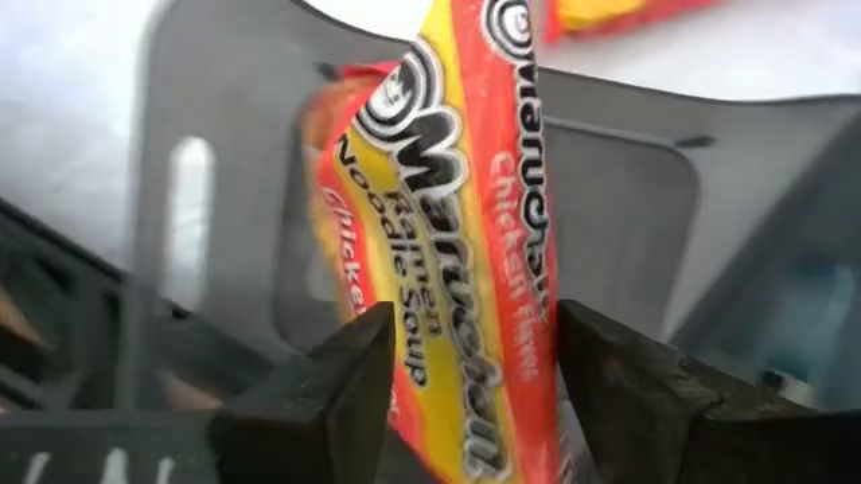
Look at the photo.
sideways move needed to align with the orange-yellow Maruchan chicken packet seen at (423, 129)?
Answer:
left 0.5in
